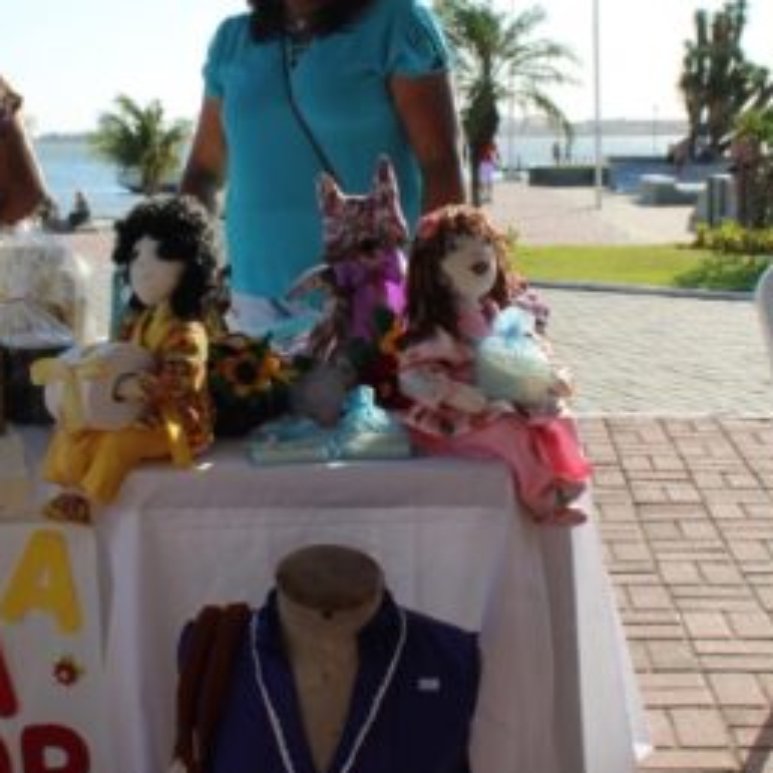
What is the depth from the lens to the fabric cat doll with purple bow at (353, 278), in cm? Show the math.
Edge pixels: (386, 159), (356, 380)
Actual span parallel to the image plane ≈ 36.3 cm
Span in pixels = √((386 − 356)² + (380 − 159)²) = 223 px
Focal length ≈ 1420 px
Distance = focal length × actual span / span in pixels = 1420 × 36.3 / 223 = 231.1 cm
